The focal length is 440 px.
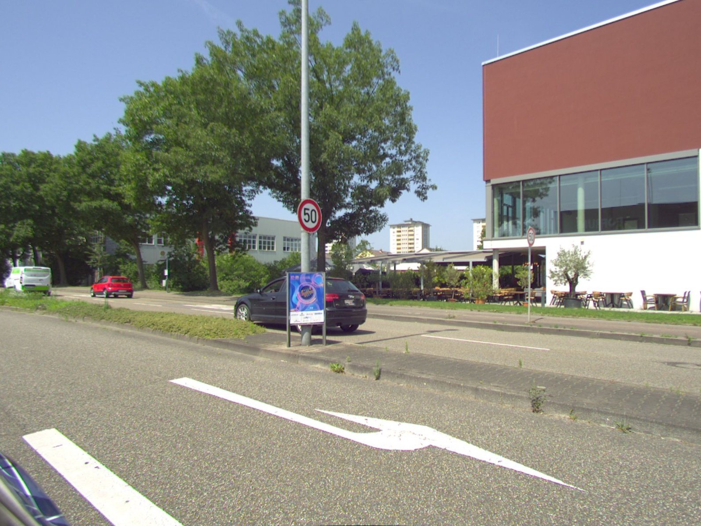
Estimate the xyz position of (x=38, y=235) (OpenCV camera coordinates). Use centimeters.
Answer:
(-3559, -311, 5131)

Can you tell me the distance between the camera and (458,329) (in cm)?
1380

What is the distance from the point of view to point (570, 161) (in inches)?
903

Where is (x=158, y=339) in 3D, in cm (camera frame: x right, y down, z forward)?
(-411, 159, 955)

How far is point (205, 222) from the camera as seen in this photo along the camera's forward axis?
32543mm

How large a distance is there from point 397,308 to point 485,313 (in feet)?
26.5

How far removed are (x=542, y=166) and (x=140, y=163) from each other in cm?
2366

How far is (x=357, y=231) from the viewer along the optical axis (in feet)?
84.8

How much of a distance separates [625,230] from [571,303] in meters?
5.44

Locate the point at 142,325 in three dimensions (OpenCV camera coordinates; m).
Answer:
(-4.99, 1.45, 10.69)

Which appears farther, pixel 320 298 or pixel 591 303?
pixel 591 303

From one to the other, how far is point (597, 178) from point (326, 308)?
69.0 ft

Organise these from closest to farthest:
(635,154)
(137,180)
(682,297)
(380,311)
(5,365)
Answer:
(5,365)
(380,311)
(682,297)
(635,154)
(137,180)

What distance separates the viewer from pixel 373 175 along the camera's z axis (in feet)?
68.9

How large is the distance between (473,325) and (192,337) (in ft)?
29.3

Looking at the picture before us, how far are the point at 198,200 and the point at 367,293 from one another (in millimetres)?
21748

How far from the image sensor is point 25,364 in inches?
287

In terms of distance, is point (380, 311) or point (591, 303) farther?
point (591, 303)

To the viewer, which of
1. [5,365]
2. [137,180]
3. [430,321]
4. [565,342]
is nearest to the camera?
[5,365]

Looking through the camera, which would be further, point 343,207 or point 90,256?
point 90,256

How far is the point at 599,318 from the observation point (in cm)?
1440

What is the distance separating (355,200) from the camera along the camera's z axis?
22.3 meters

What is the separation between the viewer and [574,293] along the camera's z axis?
19.2 metres
